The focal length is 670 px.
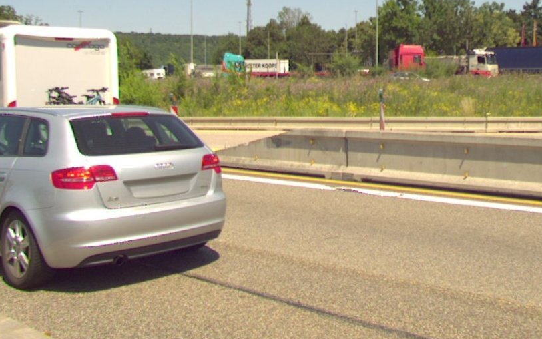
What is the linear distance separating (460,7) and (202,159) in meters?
69.3

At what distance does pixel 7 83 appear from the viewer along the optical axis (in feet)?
40.9

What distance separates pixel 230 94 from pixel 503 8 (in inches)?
1843

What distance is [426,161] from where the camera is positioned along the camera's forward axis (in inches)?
379

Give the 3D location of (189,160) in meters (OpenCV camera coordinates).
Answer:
(-0.63, -0.08, 5.37)

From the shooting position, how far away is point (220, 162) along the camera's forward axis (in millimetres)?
5509

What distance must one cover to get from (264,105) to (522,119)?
481 inches

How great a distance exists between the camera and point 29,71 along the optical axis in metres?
12.0

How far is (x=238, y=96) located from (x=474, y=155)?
2344 centimetres

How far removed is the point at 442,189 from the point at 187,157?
5.26 meters

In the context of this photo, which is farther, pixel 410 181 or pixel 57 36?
pixel 57 36

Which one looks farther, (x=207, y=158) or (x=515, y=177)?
(x=515, y=177)

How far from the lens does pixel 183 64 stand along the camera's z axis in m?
33.8

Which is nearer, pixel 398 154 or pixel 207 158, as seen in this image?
pixel 207 158

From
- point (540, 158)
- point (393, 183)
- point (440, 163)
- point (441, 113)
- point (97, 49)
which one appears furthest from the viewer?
point (441, 113)

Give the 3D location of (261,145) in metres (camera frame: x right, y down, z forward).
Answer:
(-0.07, -0.19, 5.37)

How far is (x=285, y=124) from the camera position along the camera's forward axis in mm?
25229

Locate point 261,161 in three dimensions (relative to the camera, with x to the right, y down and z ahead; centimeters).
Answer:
(-7, -7, 514)

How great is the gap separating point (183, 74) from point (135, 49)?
67.3 feet

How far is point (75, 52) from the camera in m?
12.7

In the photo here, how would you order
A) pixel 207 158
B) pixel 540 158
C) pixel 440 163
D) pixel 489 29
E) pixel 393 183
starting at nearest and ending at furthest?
pixel 207 158 → pixel 540 158 → pixel 440 163 → pixel 393 183 → pixel 489 29

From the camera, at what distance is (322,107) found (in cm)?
2576

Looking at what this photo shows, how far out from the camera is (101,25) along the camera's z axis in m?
13.0
